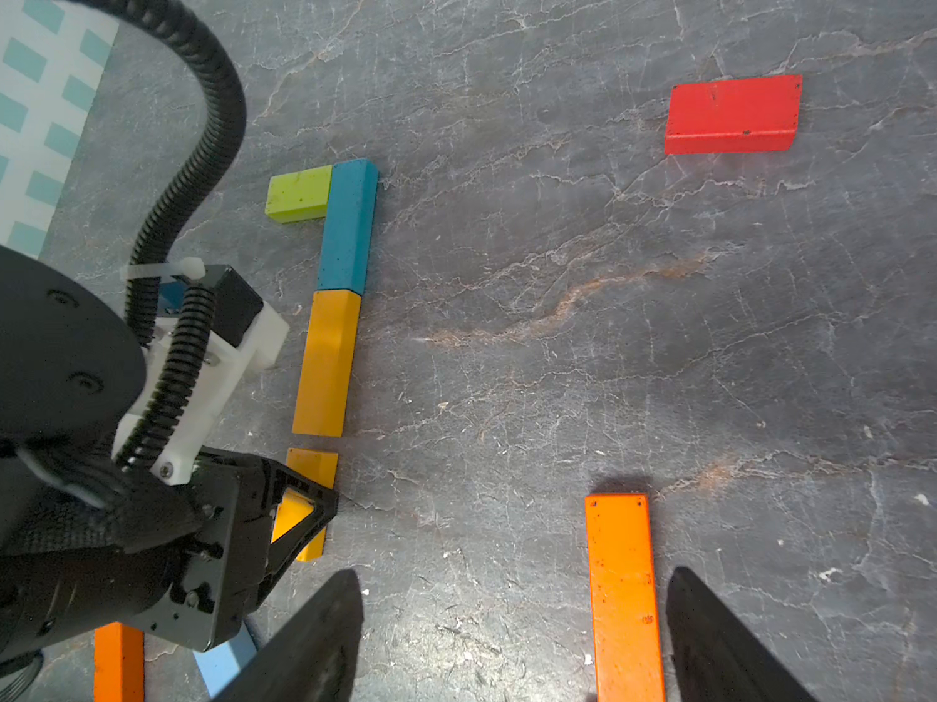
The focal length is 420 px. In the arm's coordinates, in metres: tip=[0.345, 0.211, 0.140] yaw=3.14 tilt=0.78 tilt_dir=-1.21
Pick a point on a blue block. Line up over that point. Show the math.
Blue block: at (348, 224)
Where the gripper would land: (596, 539)
Offset right in the picture ≈ -0.161 m
Offset up in the picture ≈ 0.184 m
Picture right, in the arm's axes = (cos(yaw), sin(yaw)) = (cos(3.14), sin(3.14)) = (-1.000, 0.002)
Picture up, in the arm's axes = (-sin(yaw), cos(yaw)) = (-0.002, -1.000)
Move = offset right · picture right + offset up · picture up = -0.161 · (-1.000, 0.002) + 0.184 · (-0.002, -1.000) = (0.161, -0.184) m
Target = tip + move = (0.345, 0.211) + (0.161, -0.184) = (0.506, 0.027) m
Length of the move = √(0.161² + (-0.184)²) = 0.244 m
Already lined up (within 0.02 m)? 0.244 ≥ 0.02, so no
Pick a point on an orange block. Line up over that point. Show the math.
Orange block: at (622, 604)
Where the gripper would land: (596, 539)
Offset right in the picture ≈ 0.010 m
Offset up in the picture ≈ -0.026 m
Picture right, in the arm's axes = (cos(yaw), sin(yaw)) = (cos(3.14), sin(3.14)) = (-1.000, 0.002)
Picture up, in the arm's axes = (-sin(yaw), cos(yaw)) = (-0.002, -1.000)
Move = offset right · picture right + offset up · picture up = 0.010 · (-1.000, 0.002) + (-0.026) · (-0.002, -1.000) = (-0.010, 0.026) m
Target = tip + move = (0.345, 0.211) + (-0.010, 0.026) = (0.335, 0.237) m
Length of the move = √((-0.010)² + 0.026²) = 0.028 m
Already lined up (within 0.02 m)? 0.028 ≥ 0.02, so no
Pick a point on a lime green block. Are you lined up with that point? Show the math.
Lime green block: at (300, 193)
Where the gripper would land: (596, 539)
Offset right in the picture ≈ -0.207 m
Offset up in the picture ≈ 0.216 m
Picture right, in the arm's axes = (cos(yaw), sin(yaw)) = (cos(3.14), sin(3.14)) = (-1.000, 0.002)
Picture up, in the arm's axes = (-sin(yaw), cos(yaw)) = (-0.002, -1.000)
Move = offset right · picture right + offset up · picture up = -0.207 · (-1.000, 0.002) + 0.216 · (-0.002, -1.000) = (0.207, -0.216) m
Target = tip + move = (0.345, 0.211) + (0.207, -0.216) = (0.552, -0.005) m
Length of the move = √(0.207² + (-0.216)²) = 0.299 m
Lined up (within 0.02 m)? 0.299 ≥ 0.02, so no
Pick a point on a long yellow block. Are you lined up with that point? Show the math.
Long yellow block: at (326, 360)
Where the gripper would land: (596, 539)
Offset right in the picture ≈ -0.172 m
Offset up in the picture ≈ 0.095 m
Picture right, in the arm's axes = (cos(yaw), sin(yaw)) = (cos(3.14), sin(3.14)) = (-1.000, 0.002)
Picture up, in the arm's axes = (-sin(yaw), cos(yaw)) = (-0.002, -1.000)
Move = offset right · picture right + offset up · picture up = -0.172 · (-1.000, 0.002) + 0.095 · (-0.002, -1.000) = (0.172, -0.095) m
Target = tip + move = (0.345, 0.211) + (0.172, -0.095) = (0.517, 0.116) m
Length of the move = √(0.172² + (-0.095)²) = 0.196 m
Lined up (within 0.02 m)? 0.196 ≥ 0.02, so no
